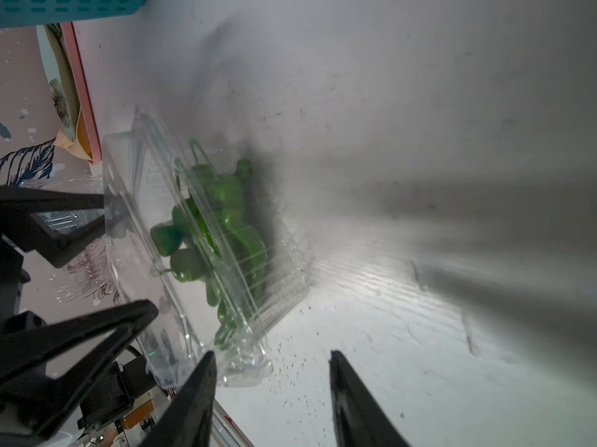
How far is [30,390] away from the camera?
9.8 cm

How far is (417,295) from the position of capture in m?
0.114

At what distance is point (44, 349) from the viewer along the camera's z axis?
0.302 ft

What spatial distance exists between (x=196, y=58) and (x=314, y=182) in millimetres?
124

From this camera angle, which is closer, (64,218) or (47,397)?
(47,397)

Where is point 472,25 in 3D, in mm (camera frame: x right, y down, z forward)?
(50, -54, 79)

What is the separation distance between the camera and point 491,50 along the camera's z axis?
0.078 metres

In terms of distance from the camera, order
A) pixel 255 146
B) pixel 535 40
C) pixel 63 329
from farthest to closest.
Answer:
pixel 255 146
pixel 63 329
pixel 535 40

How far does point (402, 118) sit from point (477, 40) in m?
0.027

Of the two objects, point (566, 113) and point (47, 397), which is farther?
point (47, 397)

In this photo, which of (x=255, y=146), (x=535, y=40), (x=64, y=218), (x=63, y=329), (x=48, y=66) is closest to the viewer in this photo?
(x=535, y=40)

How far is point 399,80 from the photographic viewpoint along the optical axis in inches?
3.69

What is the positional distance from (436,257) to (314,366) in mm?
113

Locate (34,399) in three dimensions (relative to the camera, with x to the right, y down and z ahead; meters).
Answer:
(-0.117, 0.073, 0.099)

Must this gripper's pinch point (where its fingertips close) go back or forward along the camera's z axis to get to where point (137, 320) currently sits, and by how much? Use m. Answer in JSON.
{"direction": "forward", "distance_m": 0.026}

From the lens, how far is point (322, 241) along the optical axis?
0.453ft

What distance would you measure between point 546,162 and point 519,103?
1.7cm

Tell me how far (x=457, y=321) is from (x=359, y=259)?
0.043 meters

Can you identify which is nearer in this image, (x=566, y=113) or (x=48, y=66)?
(x=566, y=113)

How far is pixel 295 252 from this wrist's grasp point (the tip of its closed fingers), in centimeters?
6.8

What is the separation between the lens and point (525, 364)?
0.314 ft

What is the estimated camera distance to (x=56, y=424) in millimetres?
107

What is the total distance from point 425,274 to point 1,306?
0.220 metres

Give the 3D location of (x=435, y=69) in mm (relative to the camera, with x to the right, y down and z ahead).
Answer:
(44, -47, 87)

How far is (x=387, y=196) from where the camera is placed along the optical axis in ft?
0.357

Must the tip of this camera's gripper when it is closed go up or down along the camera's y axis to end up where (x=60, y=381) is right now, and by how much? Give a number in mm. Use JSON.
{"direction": "down", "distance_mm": 21}

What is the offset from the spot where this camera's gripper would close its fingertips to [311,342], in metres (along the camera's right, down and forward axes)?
(0.017, 0.024, 0.074)
